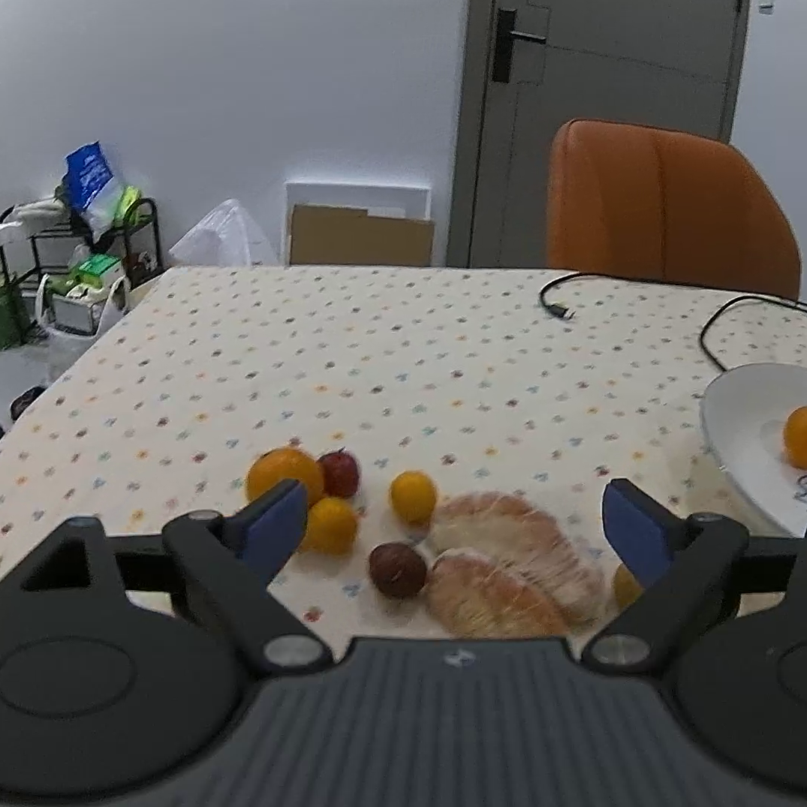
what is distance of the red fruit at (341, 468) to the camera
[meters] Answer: 0.274 meters or so.
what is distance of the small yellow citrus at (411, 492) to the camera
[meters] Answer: 0.264 meters or so.
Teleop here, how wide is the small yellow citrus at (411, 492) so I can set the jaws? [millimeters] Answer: I'd estimate 23 millimeters.
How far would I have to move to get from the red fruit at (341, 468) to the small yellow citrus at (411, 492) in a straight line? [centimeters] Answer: 3.9 centimeters
